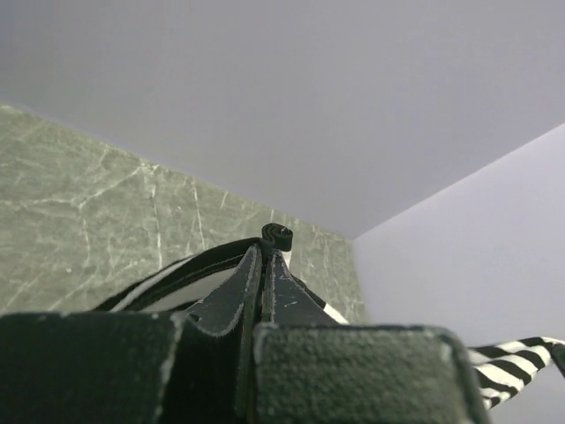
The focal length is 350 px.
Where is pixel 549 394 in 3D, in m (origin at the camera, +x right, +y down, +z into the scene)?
(0.533, 0.358, 0.680)

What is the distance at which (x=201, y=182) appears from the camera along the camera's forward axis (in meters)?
0.806

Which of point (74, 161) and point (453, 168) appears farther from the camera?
point (453, 168)

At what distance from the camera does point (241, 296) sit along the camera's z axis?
0.300ft

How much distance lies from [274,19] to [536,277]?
0.755 metres

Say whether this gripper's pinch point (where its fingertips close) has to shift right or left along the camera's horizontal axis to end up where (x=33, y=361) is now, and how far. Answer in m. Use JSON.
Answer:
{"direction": "left", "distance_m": 0.017}

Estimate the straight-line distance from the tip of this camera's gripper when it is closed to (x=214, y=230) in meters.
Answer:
0.628

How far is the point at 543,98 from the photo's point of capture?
731 millimetres

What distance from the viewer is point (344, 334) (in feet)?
0.108

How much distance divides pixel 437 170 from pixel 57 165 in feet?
2.794

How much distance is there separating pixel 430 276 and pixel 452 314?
111mm

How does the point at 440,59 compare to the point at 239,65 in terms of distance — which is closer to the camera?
the point at 239,65

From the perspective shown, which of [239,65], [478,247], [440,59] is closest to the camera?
[239,65]

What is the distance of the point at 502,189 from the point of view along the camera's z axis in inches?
33.64

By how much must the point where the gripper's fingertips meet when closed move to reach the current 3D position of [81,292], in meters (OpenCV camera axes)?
(-0.296, 0.101, 0.368)

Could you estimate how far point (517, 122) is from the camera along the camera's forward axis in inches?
30.85

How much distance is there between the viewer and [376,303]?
1.025 meters

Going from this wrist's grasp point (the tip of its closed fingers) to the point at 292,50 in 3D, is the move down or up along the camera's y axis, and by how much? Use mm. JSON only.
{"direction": "up", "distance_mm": 289}

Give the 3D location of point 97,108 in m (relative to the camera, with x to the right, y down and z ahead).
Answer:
(-0.331, -0.191, 0.616)

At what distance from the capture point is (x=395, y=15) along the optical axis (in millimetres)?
546

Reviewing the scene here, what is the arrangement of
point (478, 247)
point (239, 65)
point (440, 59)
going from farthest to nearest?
point (478, 247) > point (440, 59) > point (239, 65)

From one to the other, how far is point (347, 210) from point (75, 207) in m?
0.690

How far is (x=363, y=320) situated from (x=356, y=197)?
350 millimetres

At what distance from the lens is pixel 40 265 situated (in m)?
0.496

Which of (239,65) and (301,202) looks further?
(301,202)

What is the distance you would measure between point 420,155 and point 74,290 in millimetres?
770

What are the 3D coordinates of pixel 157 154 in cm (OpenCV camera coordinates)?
(-26.1, -12.7, 72.6)
